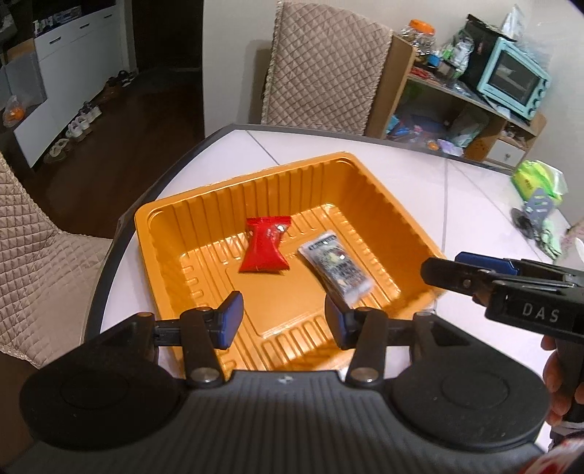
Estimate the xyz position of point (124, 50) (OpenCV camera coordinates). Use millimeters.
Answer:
(-1649, -1846, 1961)

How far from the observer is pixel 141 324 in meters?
0.08

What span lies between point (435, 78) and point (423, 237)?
2.961 feet

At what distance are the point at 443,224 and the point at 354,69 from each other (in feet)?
2.57

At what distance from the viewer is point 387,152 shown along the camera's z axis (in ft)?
1.60

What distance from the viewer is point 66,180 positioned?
1.30 meters

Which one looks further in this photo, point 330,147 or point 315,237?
point 330,147

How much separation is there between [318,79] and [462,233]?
2.660 ft

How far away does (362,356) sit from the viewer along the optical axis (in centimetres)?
6.8

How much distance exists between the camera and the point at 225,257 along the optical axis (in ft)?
0.99

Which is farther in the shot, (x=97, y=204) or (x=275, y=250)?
(x=97, y=204)

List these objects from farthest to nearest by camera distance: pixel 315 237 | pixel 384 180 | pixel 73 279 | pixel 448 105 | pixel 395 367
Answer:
pixel 448 105
pixel 73 279
pixel 384 180
pixel 315 237
pixel 395 367

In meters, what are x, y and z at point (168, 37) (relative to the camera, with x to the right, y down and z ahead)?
(-1.163, -1.926, 2.006)

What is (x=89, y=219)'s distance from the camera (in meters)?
1.15

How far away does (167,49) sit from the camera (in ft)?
6.94

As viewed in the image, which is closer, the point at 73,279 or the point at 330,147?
the point at 330,147

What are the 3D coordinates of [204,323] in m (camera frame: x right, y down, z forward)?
(-0.029, 0.033, 0.089)

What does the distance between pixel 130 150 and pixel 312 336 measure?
1726mm

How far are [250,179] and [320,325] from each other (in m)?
0.17

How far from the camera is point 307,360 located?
0.22 meters

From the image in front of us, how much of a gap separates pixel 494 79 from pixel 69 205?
2239mm

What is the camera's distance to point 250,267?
28.5 cm

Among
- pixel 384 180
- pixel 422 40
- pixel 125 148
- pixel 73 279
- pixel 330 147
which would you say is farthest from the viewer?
pixel 125 148
